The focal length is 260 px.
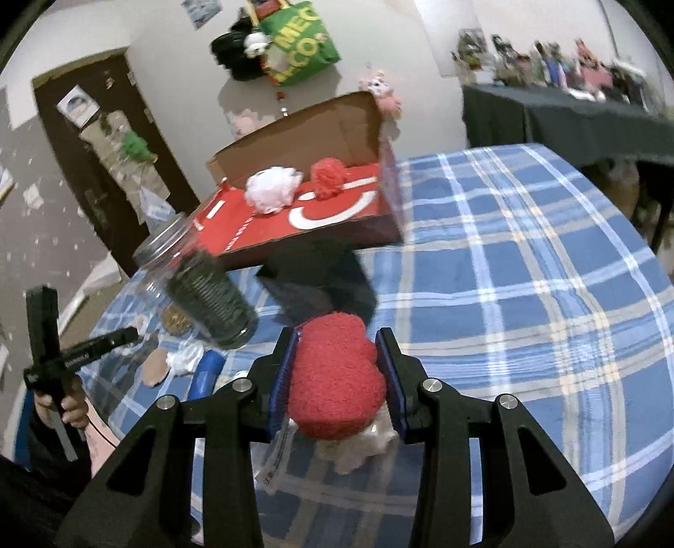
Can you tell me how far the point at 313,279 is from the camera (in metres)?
0.157

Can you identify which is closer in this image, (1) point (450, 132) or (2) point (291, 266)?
(2) point (291, 266)

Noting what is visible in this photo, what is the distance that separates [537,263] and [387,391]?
0.581 feet

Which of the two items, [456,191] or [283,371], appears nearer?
[283,371]

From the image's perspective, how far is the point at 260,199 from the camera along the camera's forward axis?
15.96 inches

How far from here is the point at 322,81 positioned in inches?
41.96

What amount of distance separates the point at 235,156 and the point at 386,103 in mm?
889

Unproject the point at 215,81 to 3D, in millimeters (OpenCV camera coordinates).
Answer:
(-695, -1089, 1103)

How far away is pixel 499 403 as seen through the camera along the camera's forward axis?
0.199 feet

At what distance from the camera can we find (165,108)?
4.024 ft

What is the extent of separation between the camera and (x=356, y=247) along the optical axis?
0.267m

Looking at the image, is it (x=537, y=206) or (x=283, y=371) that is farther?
(x=537, y=206)

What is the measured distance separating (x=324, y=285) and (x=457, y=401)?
0.331 ft

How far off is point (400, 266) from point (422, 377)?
157mm

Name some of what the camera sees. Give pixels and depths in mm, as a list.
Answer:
- red toy (337,386): 84 mm

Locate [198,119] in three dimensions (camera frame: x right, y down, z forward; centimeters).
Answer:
(-86.6, -94.6, 128.2)

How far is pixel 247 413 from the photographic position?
65mm

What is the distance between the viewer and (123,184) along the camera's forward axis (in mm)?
1078
